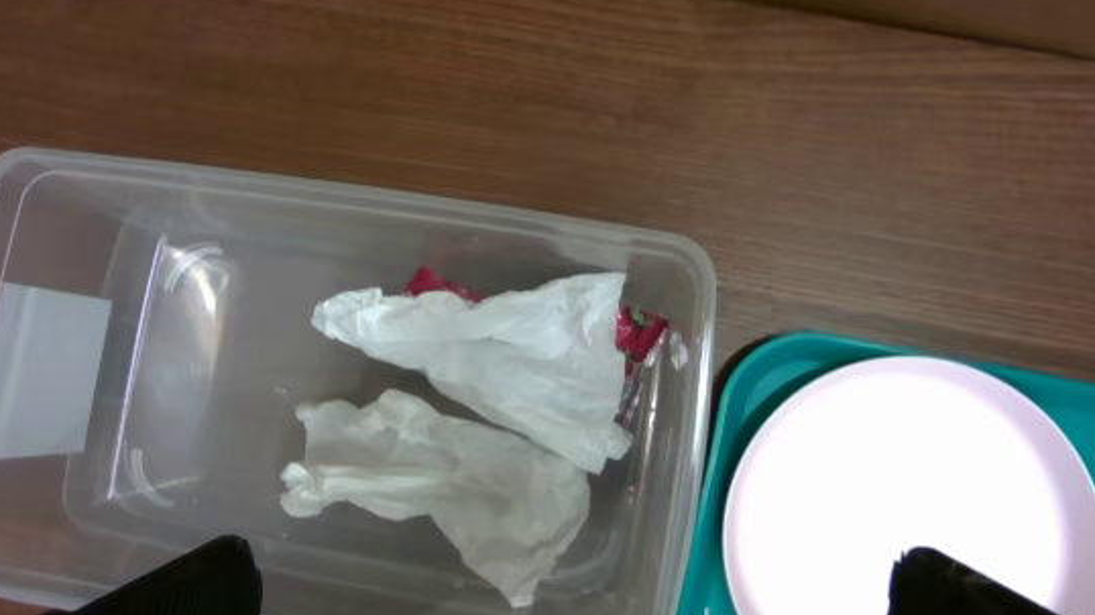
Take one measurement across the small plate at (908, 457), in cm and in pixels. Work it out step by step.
Physical span ≈ 18.5 cm
Edges: (730, 588), (1079, 457)
Apparent span = √((1079 - 730)² + (588 - 457)²) = 373 px
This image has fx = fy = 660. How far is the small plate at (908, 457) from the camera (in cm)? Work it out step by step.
Distance = focal length × physical span / apparent span = 660 × 18.5 / 373 = 32.7 cm
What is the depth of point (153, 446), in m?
0.37
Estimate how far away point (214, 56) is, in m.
0.40
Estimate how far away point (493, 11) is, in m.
0.39
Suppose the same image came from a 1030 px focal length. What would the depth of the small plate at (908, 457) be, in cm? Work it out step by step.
Distance = focal length × physical span / apparent span = 1030 × 18.5 / 373 = 51.1 cm
